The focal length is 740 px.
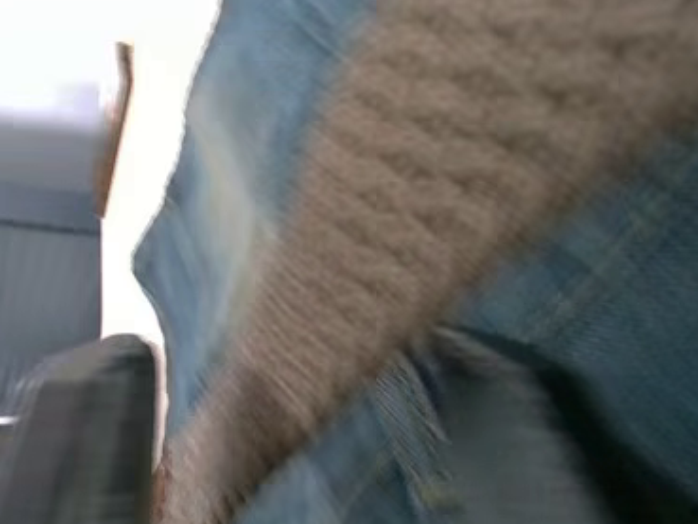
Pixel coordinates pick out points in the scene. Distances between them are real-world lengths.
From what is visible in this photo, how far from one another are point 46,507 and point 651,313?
92mm

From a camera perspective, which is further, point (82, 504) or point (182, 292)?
point (182, 292)

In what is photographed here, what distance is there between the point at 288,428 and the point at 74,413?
0.110 ft

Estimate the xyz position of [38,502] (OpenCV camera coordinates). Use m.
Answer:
(-0.026, 0.020, 0.058)

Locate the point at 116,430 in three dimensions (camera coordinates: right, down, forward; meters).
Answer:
(-0.022, 0.016, 0.068)

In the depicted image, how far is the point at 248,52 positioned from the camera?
309mm

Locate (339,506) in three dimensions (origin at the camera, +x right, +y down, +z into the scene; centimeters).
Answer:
(-0.3, 7.2, 21.4)

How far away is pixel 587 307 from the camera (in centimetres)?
12.2

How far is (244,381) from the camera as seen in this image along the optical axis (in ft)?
0.327

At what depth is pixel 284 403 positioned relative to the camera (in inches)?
3.74

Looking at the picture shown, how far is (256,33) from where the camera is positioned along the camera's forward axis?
0.300m

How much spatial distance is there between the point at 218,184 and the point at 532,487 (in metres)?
0.312

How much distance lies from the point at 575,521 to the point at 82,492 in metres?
0.042

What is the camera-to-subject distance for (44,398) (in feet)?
0.229

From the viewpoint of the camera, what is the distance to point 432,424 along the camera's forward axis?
0.291 ft

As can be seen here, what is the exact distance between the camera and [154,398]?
78 millimetres

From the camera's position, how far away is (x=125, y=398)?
73 millimetres

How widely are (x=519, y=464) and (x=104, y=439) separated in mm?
39

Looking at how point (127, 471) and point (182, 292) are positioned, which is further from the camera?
point (182, 292)
